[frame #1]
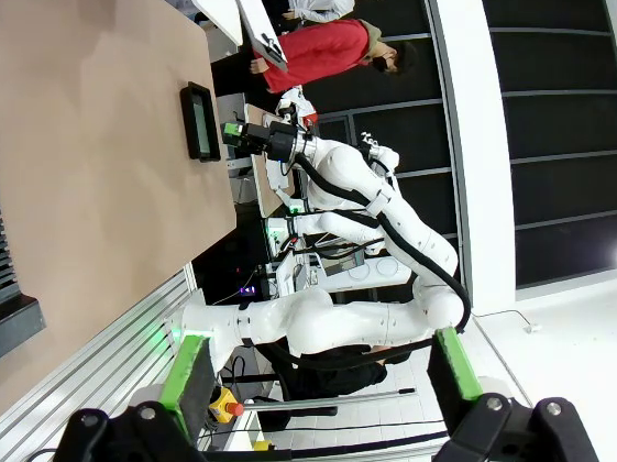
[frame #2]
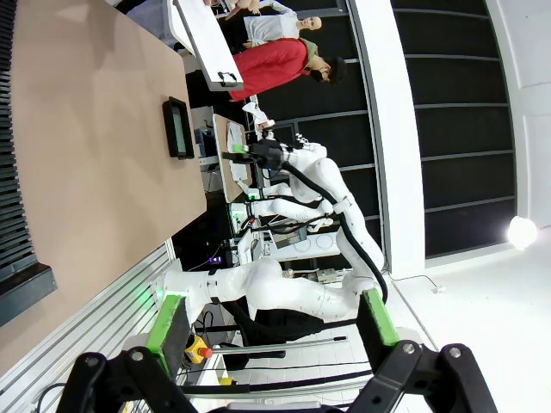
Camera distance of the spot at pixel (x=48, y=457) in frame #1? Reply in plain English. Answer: I'd estimate 44.4 centimetres.
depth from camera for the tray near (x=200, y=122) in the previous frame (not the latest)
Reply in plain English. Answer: 92.4 centimetres.
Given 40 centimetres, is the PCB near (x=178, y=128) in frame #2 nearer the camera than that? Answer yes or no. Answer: No.
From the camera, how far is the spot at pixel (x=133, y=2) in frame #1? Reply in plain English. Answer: Its depth is about 61.9 centimetres.
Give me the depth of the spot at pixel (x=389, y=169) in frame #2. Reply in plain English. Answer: Looks like 444.7 centimetres.
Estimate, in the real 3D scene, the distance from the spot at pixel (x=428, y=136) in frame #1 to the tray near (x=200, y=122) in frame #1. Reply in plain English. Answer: Approximately 413.2 centimetres.
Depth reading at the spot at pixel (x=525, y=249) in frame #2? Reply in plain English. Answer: Roughly 432.2 centimetres from the viewpoint.
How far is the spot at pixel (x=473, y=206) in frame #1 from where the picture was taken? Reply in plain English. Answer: Its depth is about 443.3 centimetres.
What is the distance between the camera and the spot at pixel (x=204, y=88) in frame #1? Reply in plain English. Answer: It's about 91.9 centimetres away.
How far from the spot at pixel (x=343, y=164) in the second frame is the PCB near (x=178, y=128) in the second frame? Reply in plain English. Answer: Around 409.3 centimetres, point to point.
